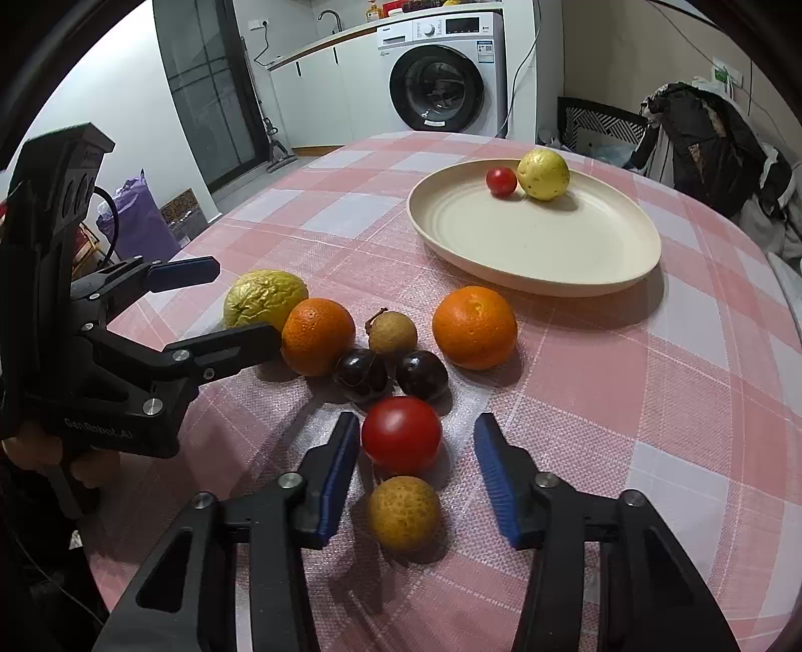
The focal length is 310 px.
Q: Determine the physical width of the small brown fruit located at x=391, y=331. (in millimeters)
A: 23mm
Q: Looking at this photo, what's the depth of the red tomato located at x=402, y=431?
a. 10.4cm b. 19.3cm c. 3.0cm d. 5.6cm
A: a
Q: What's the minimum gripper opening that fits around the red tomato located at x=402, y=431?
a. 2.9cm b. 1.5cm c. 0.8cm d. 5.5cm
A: a
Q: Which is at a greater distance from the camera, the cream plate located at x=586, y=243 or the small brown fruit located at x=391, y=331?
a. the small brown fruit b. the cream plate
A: b
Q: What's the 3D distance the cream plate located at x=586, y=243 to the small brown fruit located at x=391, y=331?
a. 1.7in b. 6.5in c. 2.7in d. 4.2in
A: b
